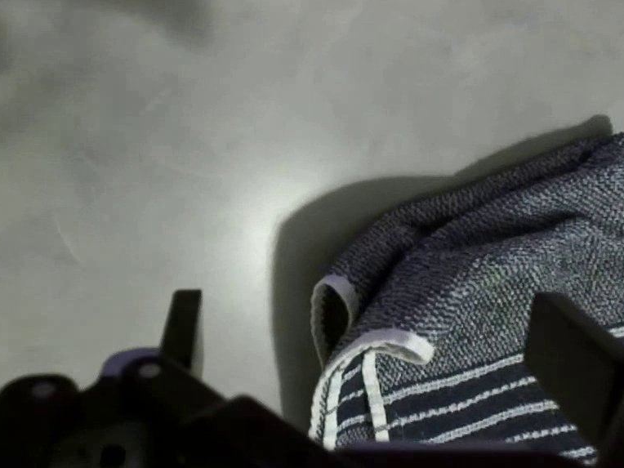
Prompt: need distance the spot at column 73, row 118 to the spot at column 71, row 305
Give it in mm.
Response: Measured point to point, the spot at column 73, row 118 and the spot at column 71, row 305 are 98 millimeters apart.

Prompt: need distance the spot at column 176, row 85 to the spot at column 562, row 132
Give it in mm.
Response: Measured point to point, the spot at column 176, row 85 and the spot at column 562, row 132 are 224 millimeters apart.

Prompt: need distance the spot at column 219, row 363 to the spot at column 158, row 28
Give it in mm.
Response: Measured point to point, the spot at column 219, row 363 and the spot at column 158, row 28 are 186 millimeters apart.

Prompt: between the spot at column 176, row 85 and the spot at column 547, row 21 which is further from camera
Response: Checking the spot at column 176, row 85 against the spot at column 547, row 21, the farther from the camera turns out to be the spot at column 547, row 21.

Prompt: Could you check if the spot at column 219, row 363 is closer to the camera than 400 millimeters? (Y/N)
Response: Y

